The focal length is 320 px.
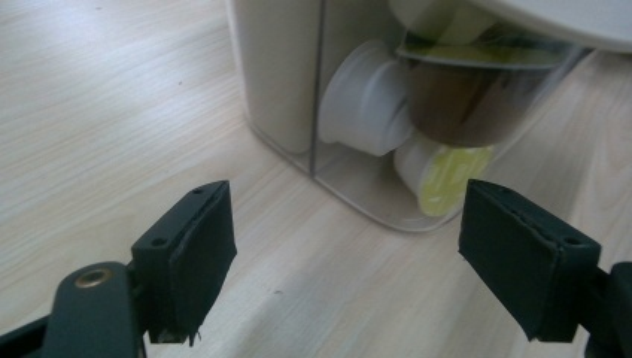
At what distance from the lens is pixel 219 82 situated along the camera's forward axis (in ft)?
0.77

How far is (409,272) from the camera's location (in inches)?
6.12

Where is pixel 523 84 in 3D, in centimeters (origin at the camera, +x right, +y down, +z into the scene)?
(6.0, -2.8, 9.3)

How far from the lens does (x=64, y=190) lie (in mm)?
169

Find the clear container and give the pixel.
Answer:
[358, 112]

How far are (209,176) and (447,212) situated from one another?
13.1 cm

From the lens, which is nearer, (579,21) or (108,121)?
(579,21)

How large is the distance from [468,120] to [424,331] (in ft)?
0.30

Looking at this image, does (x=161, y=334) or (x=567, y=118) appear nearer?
(x=161, y=334)

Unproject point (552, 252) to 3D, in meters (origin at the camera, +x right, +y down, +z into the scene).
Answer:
(0.047, 0.015, 0.064)

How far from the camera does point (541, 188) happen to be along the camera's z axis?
0.643 feet

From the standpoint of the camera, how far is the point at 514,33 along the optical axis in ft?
0.28

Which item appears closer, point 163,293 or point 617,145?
point 163,293

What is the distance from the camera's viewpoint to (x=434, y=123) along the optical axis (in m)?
0.11

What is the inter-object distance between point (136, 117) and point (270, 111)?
0.315 ft

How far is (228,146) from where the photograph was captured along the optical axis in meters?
0.20

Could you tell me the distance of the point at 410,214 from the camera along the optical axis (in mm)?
172

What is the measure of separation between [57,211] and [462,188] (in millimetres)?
203
